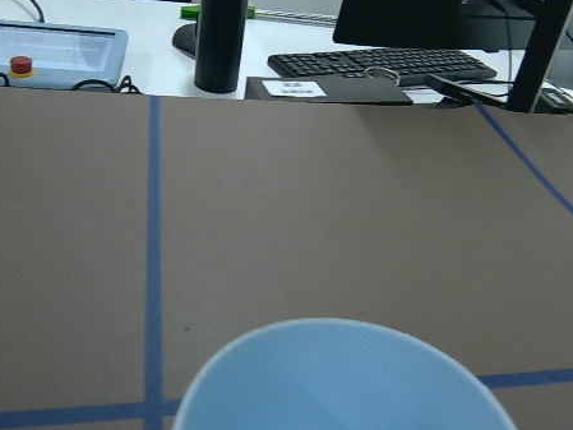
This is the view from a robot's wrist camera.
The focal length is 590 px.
the spot at pixel (493,165) further from lens than the spot at pixel (356,10)
(Y/N) -> N
the spot at pixel (176,64) further from lens than the spot at pixel (45,360)
(Y/N) -> Y
the spot at pixel (151,202) further from lens than the spot at pixel (333,179)
(Y/N) -> N
Tell me how far into the scene the spot at pixel (514,324) sits, measured from the camera. -> 0.429 meters
